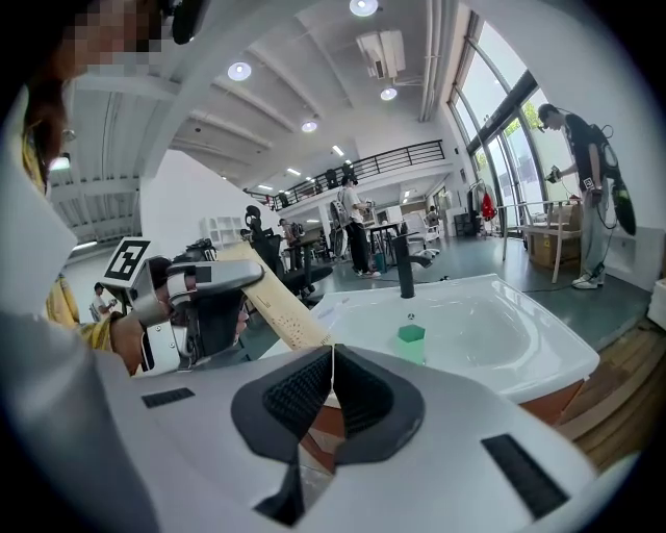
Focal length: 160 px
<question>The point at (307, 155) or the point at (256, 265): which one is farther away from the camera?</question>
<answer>the point at (307, 155)</answer>
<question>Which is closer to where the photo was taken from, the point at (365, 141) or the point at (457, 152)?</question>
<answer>the point at (457, 152)</answer>
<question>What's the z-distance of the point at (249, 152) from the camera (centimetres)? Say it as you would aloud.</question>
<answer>five hundred one centimetres</answer>
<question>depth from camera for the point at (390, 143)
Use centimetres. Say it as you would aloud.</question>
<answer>four hundred fifty-four centimetres</answer>
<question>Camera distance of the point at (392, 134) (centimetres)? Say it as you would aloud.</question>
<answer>four hundred thirty-six centimetres</answer>
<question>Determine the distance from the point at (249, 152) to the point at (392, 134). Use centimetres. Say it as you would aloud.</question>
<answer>five hundred fifty centimetres</answer>
